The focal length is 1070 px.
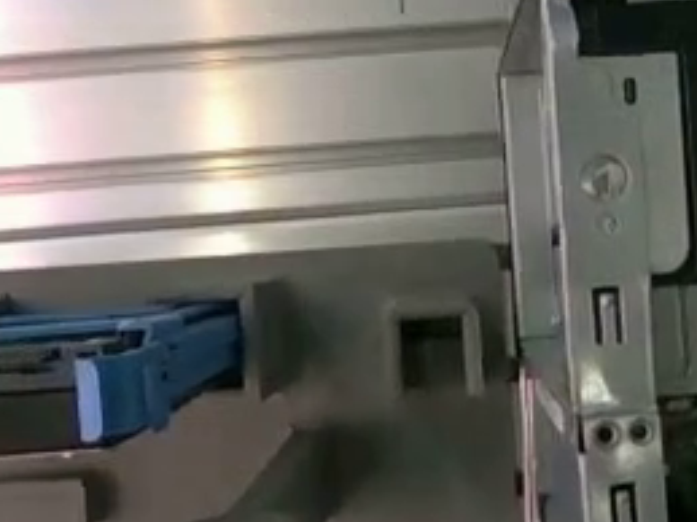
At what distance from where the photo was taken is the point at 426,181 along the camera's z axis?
0.378 metres

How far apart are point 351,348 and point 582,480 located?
0.581 feet

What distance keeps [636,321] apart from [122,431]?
0.346 feet

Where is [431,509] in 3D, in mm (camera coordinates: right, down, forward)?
(29, 86, 374)

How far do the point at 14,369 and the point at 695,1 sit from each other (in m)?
0.159

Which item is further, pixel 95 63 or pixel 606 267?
pixel 95 63

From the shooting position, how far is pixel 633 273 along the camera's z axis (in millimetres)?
203

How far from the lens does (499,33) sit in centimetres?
37.4

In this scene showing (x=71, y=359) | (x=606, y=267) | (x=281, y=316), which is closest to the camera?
(x=606, y=267)

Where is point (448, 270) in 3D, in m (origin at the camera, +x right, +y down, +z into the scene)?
(0.035, 0.003, 0.373)

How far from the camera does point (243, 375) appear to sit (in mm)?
339

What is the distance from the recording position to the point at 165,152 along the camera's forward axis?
0.387 meters

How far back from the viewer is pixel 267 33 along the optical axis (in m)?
0.382

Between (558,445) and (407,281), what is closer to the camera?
(558,445)

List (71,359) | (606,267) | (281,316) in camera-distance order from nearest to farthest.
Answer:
(606,267)
(71,359)
(281,316)

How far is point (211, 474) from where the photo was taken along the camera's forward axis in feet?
1.239

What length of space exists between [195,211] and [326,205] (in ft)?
0.153

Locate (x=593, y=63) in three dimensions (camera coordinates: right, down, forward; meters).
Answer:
(0.048, -0.039, 0.203)

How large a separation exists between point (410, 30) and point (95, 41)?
0.112 m

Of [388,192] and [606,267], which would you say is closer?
[606,267]

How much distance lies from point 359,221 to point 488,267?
0.048 meters

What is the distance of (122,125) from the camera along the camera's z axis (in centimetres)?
38.8

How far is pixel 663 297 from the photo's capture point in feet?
0.703
